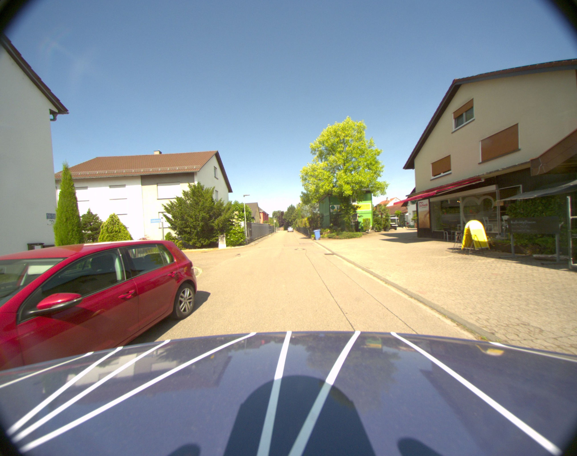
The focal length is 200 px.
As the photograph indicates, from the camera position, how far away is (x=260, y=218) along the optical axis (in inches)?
2000

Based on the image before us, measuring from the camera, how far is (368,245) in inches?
640

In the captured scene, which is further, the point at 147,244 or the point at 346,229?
the point at 346,229

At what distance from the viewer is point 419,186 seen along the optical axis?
55.1ft

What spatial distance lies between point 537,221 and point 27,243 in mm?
17606

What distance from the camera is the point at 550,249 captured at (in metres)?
6.86

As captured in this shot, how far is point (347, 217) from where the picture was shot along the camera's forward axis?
2168 centimetres

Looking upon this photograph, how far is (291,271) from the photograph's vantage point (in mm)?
8004

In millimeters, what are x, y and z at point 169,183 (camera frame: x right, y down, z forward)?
(-11596, -4500, 19556)

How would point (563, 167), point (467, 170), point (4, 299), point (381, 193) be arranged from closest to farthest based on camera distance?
point (4, 299) < point (563, 167) < point (467, 170) < point (381, 193)

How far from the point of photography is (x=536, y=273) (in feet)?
19.5

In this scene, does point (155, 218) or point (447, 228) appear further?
point (155, 218)

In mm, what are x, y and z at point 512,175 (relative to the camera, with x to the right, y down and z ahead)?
(10216, -2495, 9287)

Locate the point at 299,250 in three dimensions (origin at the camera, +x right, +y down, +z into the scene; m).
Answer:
(0.72, 1.48, 14.93)

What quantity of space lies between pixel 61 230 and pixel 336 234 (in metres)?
21.6

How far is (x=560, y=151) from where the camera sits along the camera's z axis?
17.8 ft

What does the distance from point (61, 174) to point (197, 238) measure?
13.3 metres

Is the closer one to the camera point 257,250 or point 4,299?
point 4,299

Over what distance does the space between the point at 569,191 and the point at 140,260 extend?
12939 millimetres

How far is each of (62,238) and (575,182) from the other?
51.3 feet

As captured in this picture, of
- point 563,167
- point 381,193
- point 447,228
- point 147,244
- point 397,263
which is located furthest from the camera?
point 381,193

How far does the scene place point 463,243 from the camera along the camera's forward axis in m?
8.79

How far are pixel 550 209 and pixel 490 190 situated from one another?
169 inches
